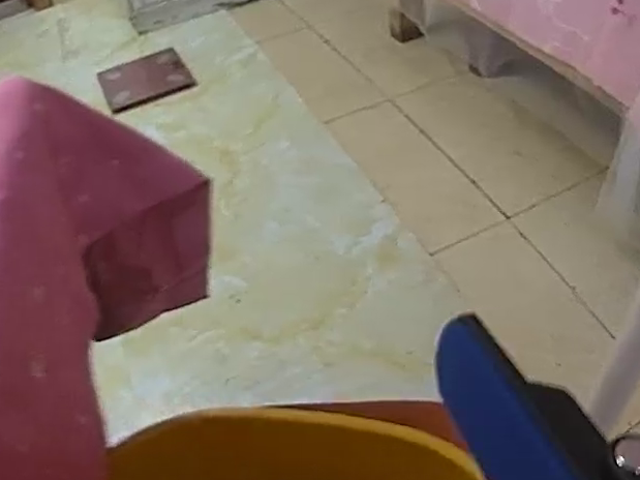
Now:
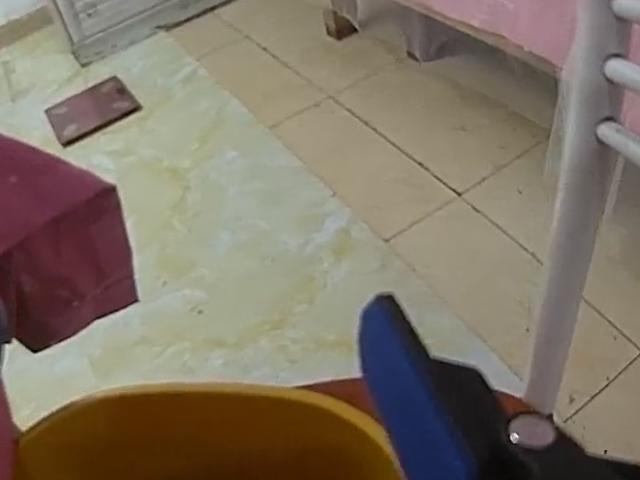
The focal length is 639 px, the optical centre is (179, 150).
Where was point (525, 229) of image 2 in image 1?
[569, 262]
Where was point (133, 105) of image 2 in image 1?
[188, 80]
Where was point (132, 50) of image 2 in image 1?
[193, 23]
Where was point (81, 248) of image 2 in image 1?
[163, 239]
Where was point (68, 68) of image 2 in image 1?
[124, 34]
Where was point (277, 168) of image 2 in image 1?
[329, 164]
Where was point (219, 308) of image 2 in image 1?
[257, 300]
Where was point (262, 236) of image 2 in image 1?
[307, 232]
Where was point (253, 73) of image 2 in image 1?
[313, 65]
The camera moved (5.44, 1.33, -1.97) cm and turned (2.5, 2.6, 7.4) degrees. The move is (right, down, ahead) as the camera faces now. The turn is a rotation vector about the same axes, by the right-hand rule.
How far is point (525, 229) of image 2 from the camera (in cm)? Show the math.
In image 1: (569, 262)
Lens distortion: too large to triangulate
Depth by eye ≈ 105.2 cm
